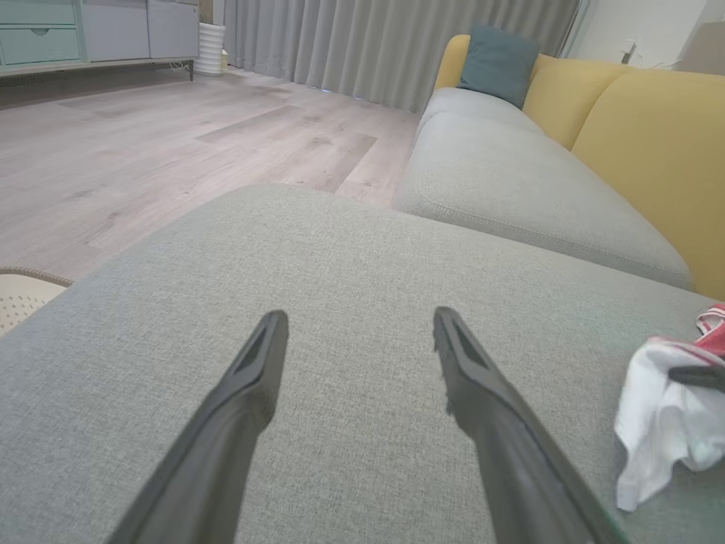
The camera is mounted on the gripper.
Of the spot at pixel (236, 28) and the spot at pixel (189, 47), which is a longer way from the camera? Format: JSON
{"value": "spot at pixel (236, 28)"}
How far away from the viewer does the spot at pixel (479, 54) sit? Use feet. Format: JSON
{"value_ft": 8.2}
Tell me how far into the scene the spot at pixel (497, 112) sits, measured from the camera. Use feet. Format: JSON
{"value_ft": 5.7}
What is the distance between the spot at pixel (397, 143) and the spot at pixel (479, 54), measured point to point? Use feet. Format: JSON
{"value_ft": 2.7}
